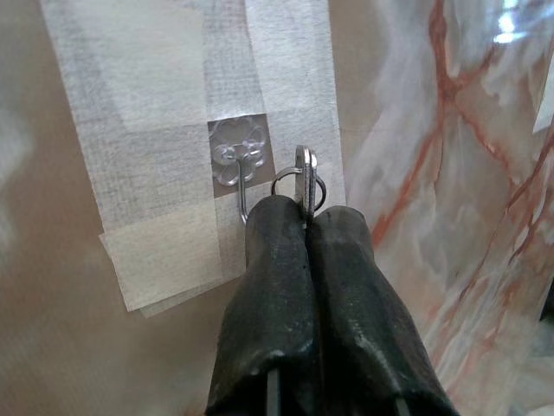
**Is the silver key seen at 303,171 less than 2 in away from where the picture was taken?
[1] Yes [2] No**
[2]

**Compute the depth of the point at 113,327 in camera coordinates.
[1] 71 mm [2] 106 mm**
[2]

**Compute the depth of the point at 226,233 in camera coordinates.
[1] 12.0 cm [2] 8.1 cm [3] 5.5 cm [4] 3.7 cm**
[1]

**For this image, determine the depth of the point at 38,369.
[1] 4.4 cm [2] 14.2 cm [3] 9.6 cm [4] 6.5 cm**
[3]

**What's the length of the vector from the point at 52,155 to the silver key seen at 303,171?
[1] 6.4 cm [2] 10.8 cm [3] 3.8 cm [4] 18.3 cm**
[1]

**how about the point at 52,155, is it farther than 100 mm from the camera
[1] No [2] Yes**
[1]

